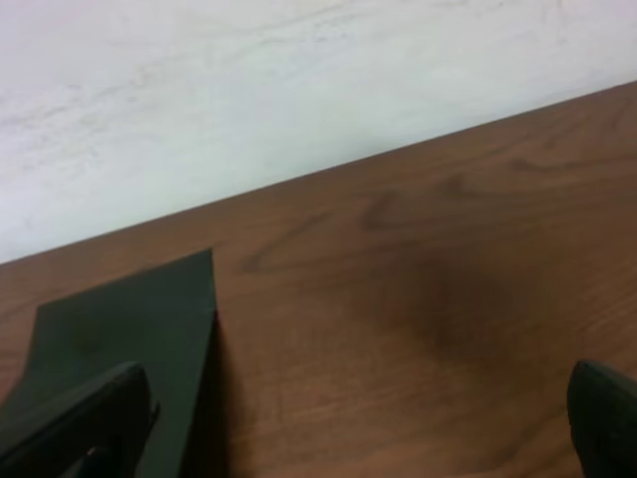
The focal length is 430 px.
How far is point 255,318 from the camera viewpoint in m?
0.420

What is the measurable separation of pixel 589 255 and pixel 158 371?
15.44 inches

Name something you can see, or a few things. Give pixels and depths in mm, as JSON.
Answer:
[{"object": "white wall", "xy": [266, 80], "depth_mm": 451}]

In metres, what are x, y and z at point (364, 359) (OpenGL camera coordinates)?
(0.040, -0.103, -0.369)

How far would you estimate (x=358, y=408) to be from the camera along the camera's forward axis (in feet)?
1.140

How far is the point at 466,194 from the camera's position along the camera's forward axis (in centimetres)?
44.1

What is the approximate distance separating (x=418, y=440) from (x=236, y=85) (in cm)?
37.3

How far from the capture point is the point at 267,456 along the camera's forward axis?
0.345 meters

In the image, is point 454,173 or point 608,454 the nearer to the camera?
point 608,454

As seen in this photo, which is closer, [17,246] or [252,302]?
[252,302]

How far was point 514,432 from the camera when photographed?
308 mm

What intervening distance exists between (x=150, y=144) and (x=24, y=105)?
11.5cm

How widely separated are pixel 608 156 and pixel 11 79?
591mm

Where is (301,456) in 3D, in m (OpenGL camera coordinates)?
(-0.012, -0.170, -0.338)

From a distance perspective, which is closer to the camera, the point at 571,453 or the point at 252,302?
the point at 571,453

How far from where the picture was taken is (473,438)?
31.3 centimetres

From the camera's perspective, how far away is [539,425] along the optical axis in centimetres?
30.5

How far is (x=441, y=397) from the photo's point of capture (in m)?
0.335
